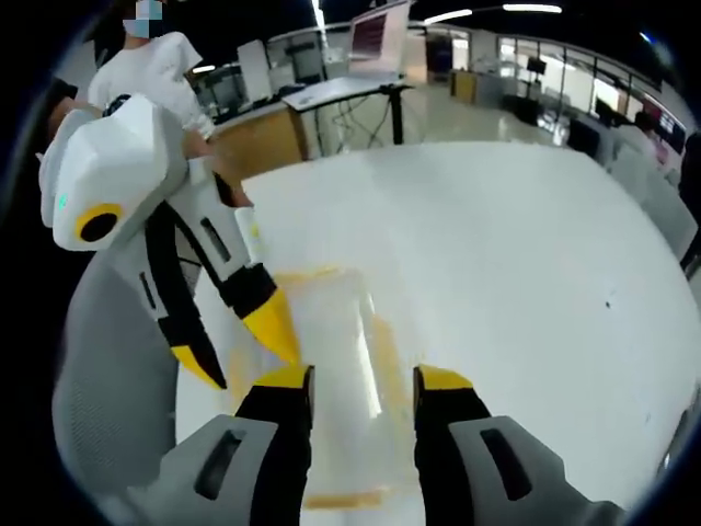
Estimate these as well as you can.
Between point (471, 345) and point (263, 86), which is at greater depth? point (263, 86)
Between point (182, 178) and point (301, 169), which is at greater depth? point (301, 169)
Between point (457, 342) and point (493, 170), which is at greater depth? point (493, 170)
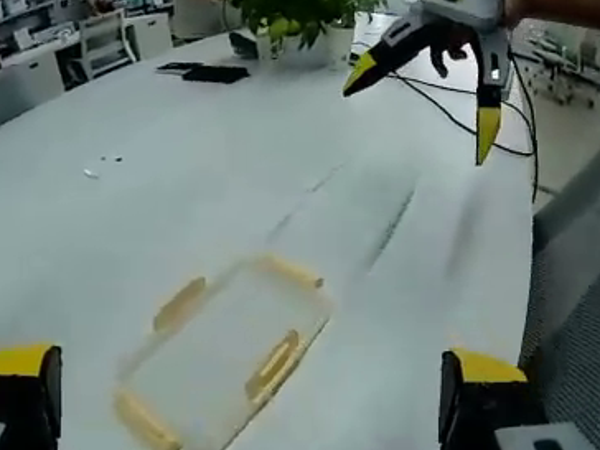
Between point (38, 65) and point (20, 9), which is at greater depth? point (20, 9)
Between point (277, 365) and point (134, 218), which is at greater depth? point (134, 218)
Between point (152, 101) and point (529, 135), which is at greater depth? point (152, 101)
